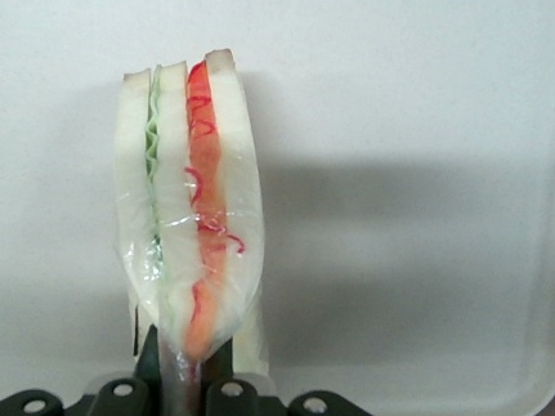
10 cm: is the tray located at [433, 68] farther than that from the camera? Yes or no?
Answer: Yes
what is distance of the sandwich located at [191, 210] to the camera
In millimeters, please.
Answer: I'd estimate 157 mm.
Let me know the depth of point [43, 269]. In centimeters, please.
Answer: Close to 25.5 cm.
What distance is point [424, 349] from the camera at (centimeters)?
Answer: It's roughly 28.6 cm from the lens.
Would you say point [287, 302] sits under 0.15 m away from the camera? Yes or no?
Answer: No
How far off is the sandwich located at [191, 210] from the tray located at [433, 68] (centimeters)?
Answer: 15.1 cm
